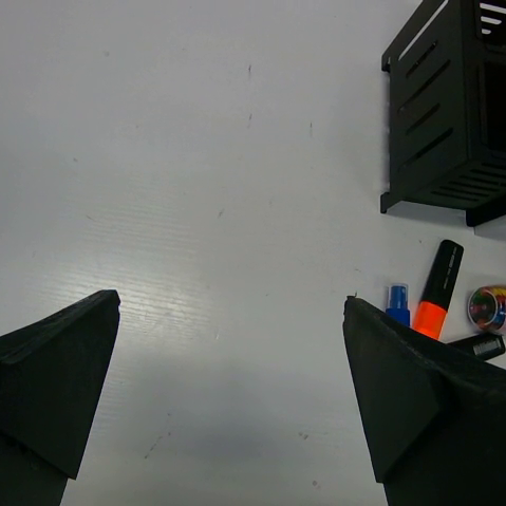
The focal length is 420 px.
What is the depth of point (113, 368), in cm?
34.5
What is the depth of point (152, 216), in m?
0.377
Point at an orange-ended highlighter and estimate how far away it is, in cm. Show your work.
Pixel: (431, 314)
Endpoints: (426, 284), (452, 292)
Span in the image = sqrt((452 - 426)^2 + (292 - 284)^2) = 27 px
Actual span ≈ 2.6 cm
Distance from the camera = focal length * actual span / span in the image = 420 * 2.6 / 27 = 40.4 cm
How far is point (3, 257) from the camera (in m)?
0.347
